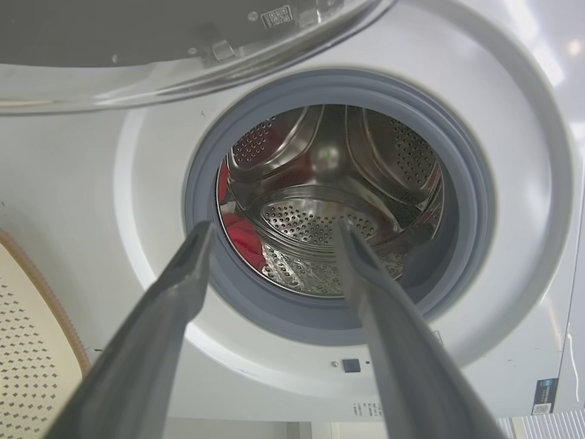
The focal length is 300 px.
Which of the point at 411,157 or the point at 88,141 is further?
the point at 411,157

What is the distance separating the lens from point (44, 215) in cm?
37.6

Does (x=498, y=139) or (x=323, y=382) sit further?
(x=323, y=382)

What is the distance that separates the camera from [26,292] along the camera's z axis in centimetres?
34.2

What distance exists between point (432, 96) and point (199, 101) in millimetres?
233

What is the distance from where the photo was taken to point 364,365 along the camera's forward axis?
0.425 m

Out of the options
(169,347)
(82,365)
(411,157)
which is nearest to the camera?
(169,347)

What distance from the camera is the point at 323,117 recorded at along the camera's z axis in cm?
65.8

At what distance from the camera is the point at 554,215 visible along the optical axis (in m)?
0.300

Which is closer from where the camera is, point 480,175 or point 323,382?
point 480,175

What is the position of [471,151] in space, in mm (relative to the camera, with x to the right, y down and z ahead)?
(173, -66, 294)

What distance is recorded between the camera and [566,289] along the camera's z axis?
0.322 metres

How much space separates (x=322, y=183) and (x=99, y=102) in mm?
507

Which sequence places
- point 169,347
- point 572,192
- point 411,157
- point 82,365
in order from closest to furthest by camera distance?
point 169,347, point 572,192, point 82,365, point 411,157

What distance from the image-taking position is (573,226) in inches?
11.62

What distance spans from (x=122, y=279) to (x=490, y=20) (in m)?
0.490

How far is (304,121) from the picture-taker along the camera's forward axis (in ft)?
2.199

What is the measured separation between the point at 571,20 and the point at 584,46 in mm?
24

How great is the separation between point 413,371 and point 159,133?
34.6cm

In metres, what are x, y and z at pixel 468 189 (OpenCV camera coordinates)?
(0.177, -0.030, 0.308)

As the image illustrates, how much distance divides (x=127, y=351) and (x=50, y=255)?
458 mm

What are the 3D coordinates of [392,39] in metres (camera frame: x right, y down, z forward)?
(0.090, -0.163, 0.269)

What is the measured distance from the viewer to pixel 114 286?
0.407m
